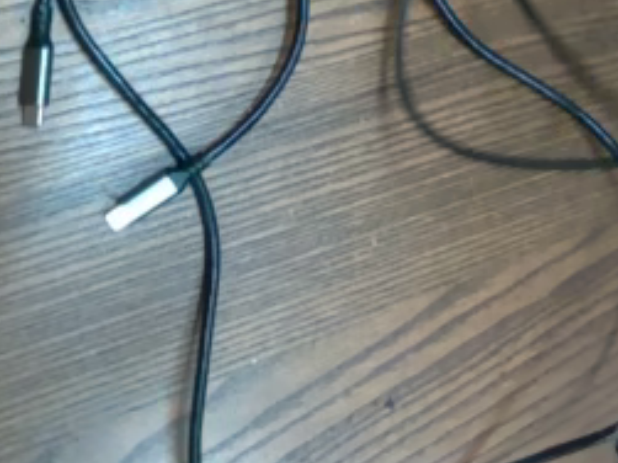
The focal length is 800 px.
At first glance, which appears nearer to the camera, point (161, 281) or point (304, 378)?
point (161, 281)

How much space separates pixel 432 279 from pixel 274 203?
78 mm

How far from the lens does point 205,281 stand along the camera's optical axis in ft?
1.019

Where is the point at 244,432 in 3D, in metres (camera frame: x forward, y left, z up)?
(0.322, 0.026, -0.080)

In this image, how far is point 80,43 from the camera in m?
0.285

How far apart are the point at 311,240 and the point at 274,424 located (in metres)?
0.076

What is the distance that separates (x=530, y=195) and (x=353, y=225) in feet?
0.280

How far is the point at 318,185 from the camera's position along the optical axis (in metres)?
0.324

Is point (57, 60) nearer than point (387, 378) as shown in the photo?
Yes

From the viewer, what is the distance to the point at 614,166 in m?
0.375

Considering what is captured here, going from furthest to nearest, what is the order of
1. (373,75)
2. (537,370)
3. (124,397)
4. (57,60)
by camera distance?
(537,370) > (373,75) > (124,397) > (57,60)

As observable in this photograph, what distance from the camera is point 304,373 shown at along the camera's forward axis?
329 mm

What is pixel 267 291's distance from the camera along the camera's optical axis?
1.051ft

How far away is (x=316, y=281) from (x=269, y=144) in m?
0.059

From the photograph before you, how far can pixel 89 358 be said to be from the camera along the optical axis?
0.297 meters

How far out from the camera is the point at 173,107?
30.0 cm

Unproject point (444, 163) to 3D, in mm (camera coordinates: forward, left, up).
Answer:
(343, -56, 29)

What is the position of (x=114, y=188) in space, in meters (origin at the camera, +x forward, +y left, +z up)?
(0.295, 0.073, 0.016)

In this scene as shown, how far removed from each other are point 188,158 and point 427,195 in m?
0.104

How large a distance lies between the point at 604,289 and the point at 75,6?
263 mm

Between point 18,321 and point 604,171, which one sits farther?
point 604,171

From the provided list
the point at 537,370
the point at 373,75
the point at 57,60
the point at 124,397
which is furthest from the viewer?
the point at 537,370

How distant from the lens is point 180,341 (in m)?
0.309
